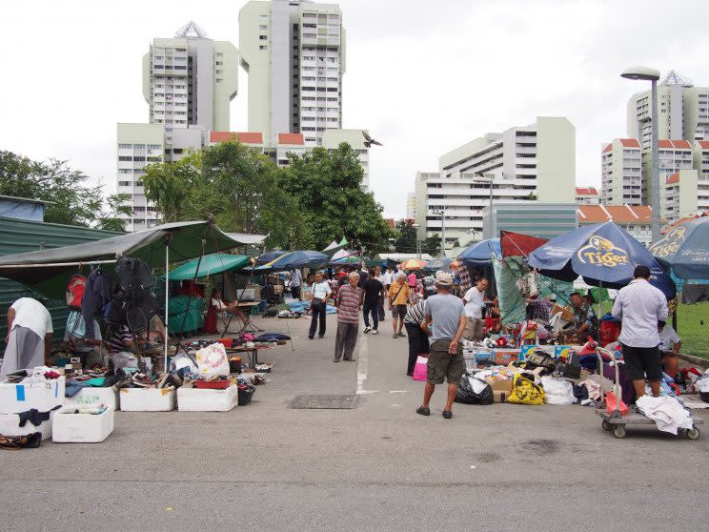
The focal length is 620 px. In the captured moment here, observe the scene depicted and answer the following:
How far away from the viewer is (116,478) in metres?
5.49

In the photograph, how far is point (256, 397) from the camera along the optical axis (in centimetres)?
934

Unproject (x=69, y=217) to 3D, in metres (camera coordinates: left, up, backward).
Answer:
(14.39, 2.43, -31.02)

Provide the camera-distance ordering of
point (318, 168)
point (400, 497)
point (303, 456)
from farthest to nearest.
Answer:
point (318, 168) → point (303, 456) → point (400, 497)

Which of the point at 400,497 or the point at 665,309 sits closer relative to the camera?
the point at 400,497

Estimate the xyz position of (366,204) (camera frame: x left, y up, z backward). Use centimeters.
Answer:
(-102, 525, -5259)

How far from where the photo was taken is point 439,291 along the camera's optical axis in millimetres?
8180

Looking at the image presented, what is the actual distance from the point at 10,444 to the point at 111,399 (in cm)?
184

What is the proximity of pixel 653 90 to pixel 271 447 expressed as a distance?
472 inches

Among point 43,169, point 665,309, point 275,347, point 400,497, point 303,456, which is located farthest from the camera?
point 43,169

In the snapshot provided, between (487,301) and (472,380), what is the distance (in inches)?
340

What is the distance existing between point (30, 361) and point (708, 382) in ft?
30.7

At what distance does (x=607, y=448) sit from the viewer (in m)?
6.46

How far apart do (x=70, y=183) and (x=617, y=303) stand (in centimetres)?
3128

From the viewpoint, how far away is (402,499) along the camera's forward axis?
494 centimetres

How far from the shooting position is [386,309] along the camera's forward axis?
29.4 metres

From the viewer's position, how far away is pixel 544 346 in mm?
11359

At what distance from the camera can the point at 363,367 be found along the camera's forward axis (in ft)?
39.7

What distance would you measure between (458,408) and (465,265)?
1224cm

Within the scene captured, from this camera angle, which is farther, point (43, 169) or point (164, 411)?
point (43, 169)

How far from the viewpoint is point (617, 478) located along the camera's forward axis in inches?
216

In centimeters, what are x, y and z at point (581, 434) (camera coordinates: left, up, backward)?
(-262, -194, -709)

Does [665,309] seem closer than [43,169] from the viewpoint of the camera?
Yes
